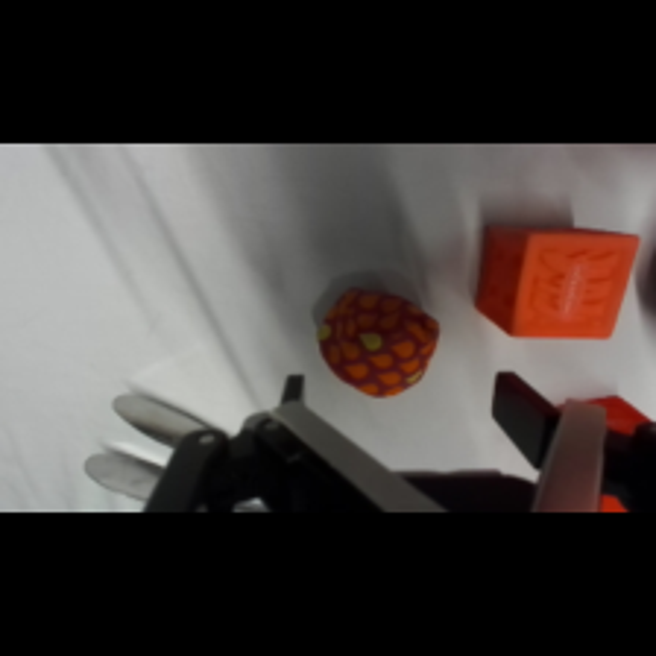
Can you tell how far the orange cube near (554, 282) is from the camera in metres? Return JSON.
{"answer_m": 0.187}

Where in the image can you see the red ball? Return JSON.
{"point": [382, 341]}

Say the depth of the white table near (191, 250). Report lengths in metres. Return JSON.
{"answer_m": 0.227}

